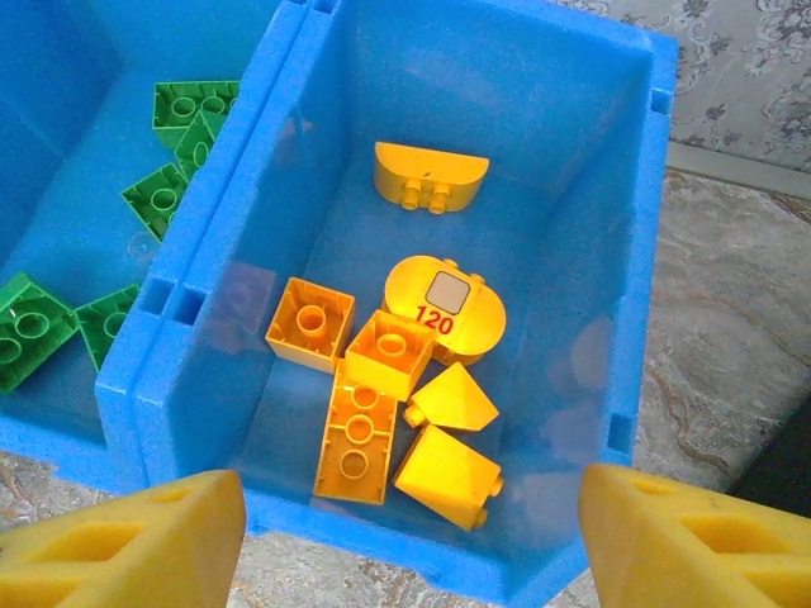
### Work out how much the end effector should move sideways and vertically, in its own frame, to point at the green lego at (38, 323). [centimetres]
Left 17.4 centimetres and down 3.4 centimetres

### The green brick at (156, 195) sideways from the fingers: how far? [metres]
Left 0.132 metres

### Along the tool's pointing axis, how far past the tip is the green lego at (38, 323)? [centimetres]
About 13.6 centimetres

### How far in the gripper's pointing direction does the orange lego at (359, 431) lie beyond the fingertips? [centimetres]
About 11.6 centimetres

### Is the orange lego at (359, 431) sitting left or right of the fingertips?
Left

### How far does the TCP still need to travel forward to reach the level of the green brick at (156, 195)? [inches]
About 7.5 inches

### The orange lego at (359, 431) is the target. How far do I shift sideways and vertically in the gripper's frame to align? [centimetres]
Left 2.3 centimetres and down 8.1 centimetres

